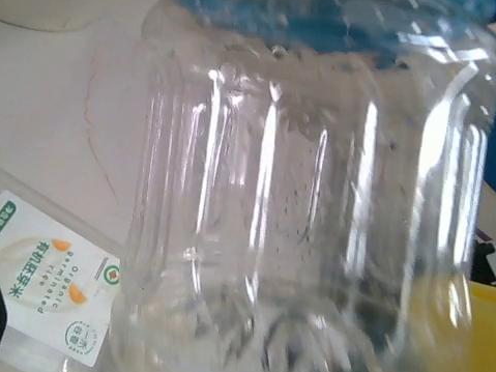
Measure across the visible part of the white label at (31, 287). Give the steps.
Physical size ≈ 5.7 cm
Edge pixels: (11, 327), (63, 227)
Apparent size = √((63 − 11)² + (327 − 227)²) = 113 px
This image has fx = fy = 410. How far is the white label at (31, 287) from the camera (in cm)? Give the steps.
Depth = focal length × physical size ÷ apparent size = 410 × 5.7 ÷ 113 = 20.7 cm
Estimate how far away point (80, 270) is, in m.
0.224
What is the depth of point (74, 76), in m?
0.378
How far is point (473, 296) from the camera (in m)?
0.079
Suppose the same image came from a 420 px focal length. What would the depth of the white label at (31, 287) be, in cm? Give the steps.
Depth = focal length × physical size ÷ apparent size = 420 × 5.7 ÷ 113 = 21.2 cm
